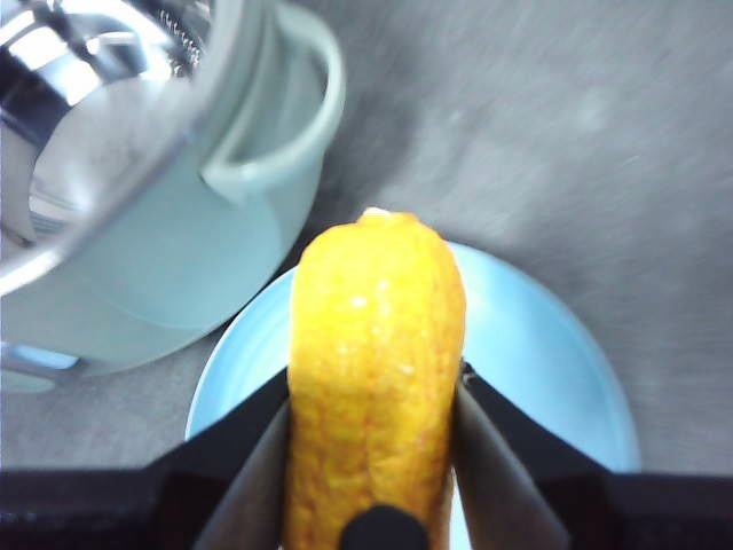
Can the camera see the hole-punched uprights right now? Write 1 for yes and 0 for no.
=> 0
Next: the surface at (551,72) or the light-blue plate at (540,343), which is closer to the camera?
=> the light-blue plate at (540,343)
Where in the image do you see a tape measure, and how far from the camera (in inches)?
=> not in frame
